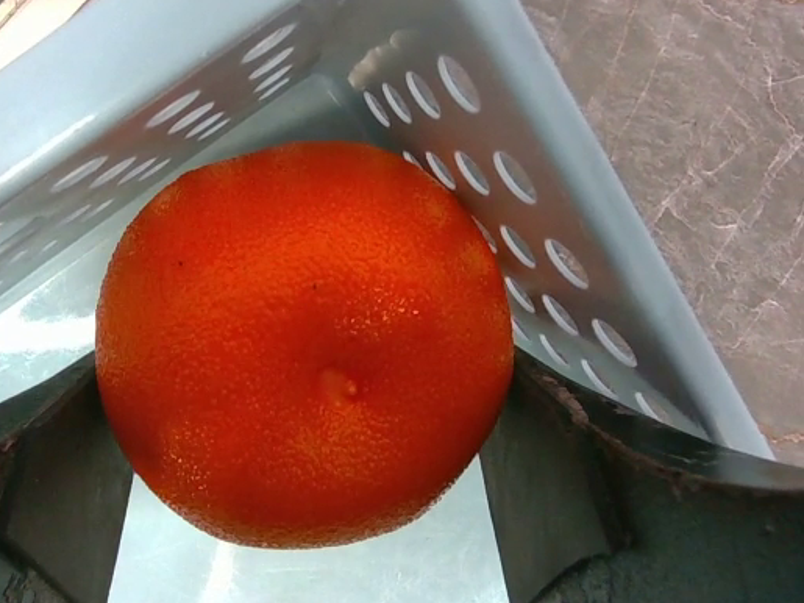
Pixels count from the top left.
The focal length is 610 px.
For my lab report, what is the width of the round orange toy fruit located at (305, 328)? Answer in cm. Maybe 7.1 centimeters.
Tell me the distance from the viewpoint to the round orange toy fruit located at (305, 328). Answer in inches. 3.6 inches, roughly.
